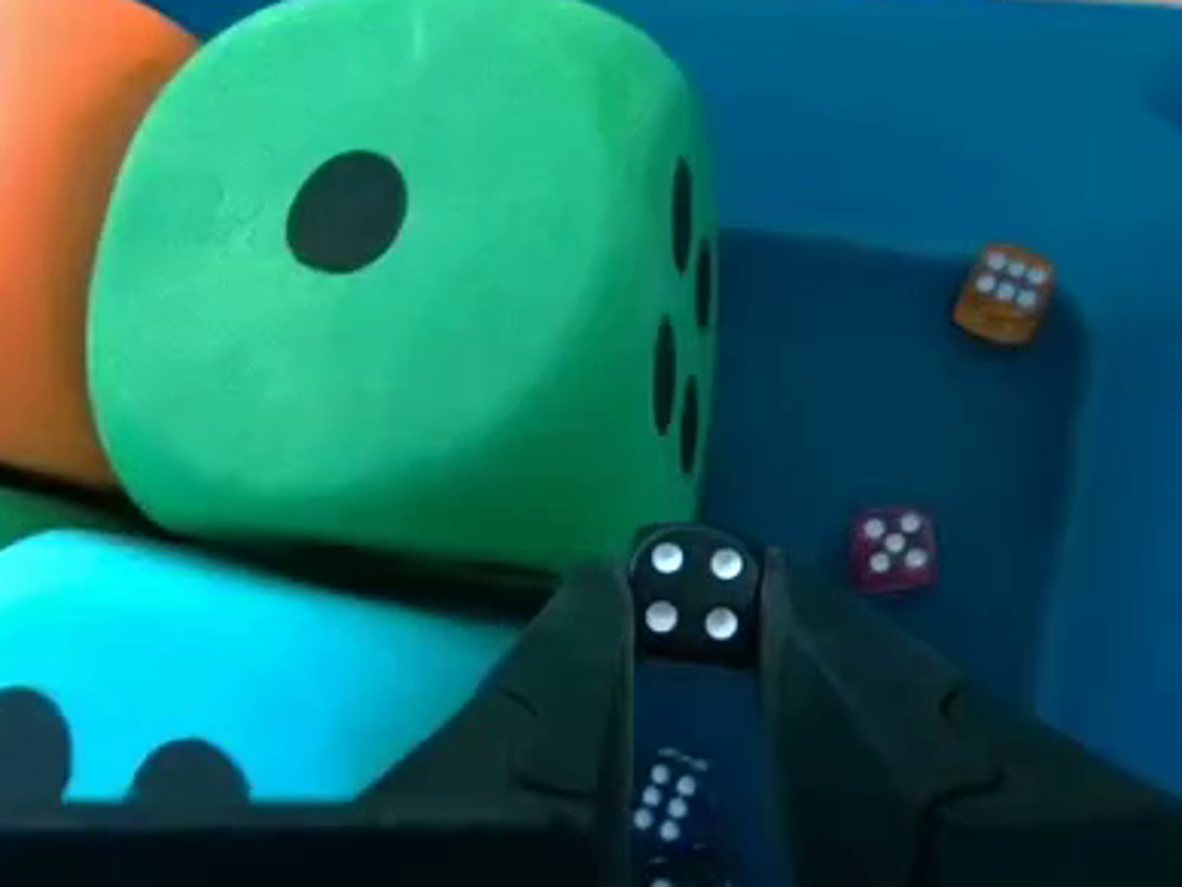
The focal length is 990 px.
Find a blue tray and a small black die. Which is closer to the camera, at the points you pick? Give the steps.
Blue tray: at (939, 123), depth ≈ 15.7 cm
Small black die: at (696, 568), depth ≈ 10.0 cm
Compare the depths: 10.0 < 15.7
Answer: small black die
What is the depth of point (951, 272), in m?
0.191
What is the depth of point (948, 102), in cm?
15.1
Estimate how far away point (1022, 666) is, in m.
0.173
